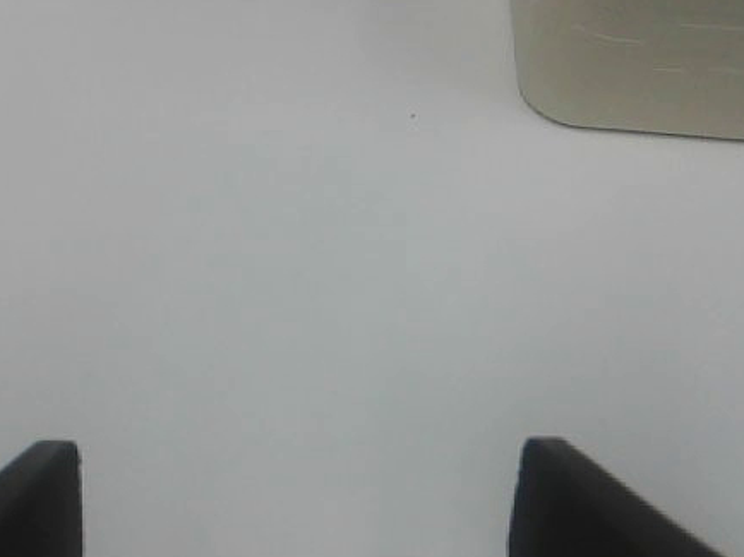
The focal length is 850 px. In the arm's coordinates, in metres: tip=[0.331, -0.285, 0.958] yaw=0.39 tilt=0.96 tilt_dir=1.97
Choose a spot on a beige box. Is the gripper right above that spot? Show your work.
Beige box: at (674, 16)
Where the gripper would land: below the picture
Gap right in the picture ≈ 0.177 m
Gap up in the picture ≈ 0.279 m
Picture right, in the arm's axes = (cos(yaw), sin(yaw)) = (cos(0.39), sin(0.39)) = (0.925, 0.380)
Picture up, in the arm's axes = (-sin(yaw), cos(yaw)) = (-0.380, 0.925)
Move = gap right · picture right + gap up · picture up = 0.177 · (0.925, 0.380) + 0.279 · (-0.380, 0.925) = (0.058, 0.325) m
Goal = tip + move = (0.331, -0.285) + (0.058, 0.325) = (0.389, 0.040) m
Distance to move = √(0.058² + 0.325²) = 0.330 m
Lined up (within 0.02 m)? 0.330 ≥ 0.02, so no
